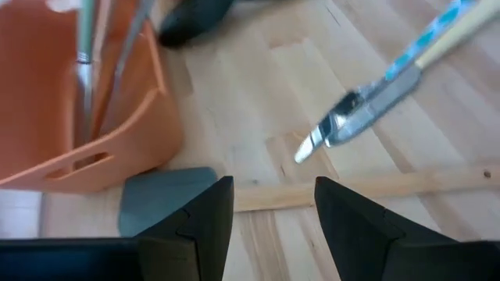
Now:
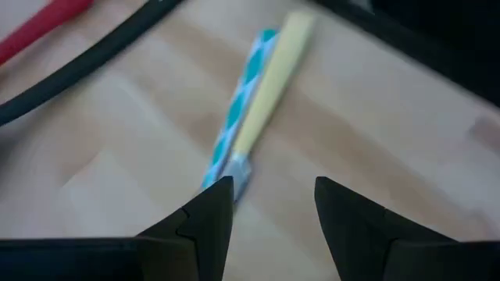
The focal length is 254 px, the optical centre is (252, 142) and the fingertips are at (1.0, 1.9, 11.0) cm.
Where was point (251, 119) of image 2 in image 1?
[438, 46]
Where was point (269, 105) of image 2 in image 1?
[459, 37]
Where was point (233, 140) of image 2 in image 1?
[418, 55]
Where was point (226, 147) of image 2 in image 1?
[410, 58]
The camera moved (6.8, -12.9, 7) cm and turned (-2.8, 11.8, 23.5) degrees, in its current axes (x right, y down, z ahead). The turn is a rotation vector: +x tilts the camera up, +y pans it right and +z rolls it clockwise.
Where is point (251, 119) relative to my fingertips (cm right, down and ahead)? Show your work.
In image 1: (438, 46)
Lens distortion: small
Corrected for the turn = (438, 46) rotated by (2.8, -11.8, -23.5) degrees = (322, -9)
Shift in y = -9 − 119 = -128 px
Pixels from centre = -9 − 142 = -151 px
Depth = (focal length × move down − pixels from centre × move ahead) / shift = (254 × (-12.9) − (-151) × 7) / (-128) = (-3276.6 − (-1057)) / (-128) = -2219.6 / (-128) = 17.3 cm
Right of the camera = (x − centre x) × depth / focal length = (251 − 252) × 17.3 / 254 = -0.1 cm
Down from the camera = (y − centre y) × depth / focal length = (119 − 142) × 17.3 / 254 = -1.6 cm
From the fingertips = (right, down, depth) − fingertips = (-0.1, -1.6, 17.3) − (1.0, 1.9, 11.0) = (-1.1, -3.5, 6.3) cm
If I closed now, would that point be between the fingertips? no
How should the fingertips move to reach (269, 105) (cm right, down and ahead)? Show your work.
In image 1: (459, 37)
Lens distortion: small
Corrected for the turn = (459, 37) rotated by (2.8, -11.8, -23.5) degrees = (336, -23)
Shift in y = -23 − 105 = -128 px
Pixels from centre = -23 − 142 = -165 px
Depth = (focal length × move down − pixels from centre × move ahead) / shift = (254 × (-12.9) − (-165) × 7) / (-128) = (-3276.6 − (-1155)) / (-128) = -2121.6 / (-128) = 16.6 cm
Right of the camera = (x − centre x) × depth / focal length = (269 − 252) × 16.6 / 254 = 1.1 cm
Down from the camera = (y − centre y) × depth / focal length = (105 − 142) × 16.6 / 254 = -2.4 cm
From the fingertips = (right, down, depth) − fingertips = (1.1, -2.4, 16.6) − (1.0, 1.9, 11.0) = (0.1, -4.3, 5.6) cm
If I closed now, would that point be between the fingertips? no
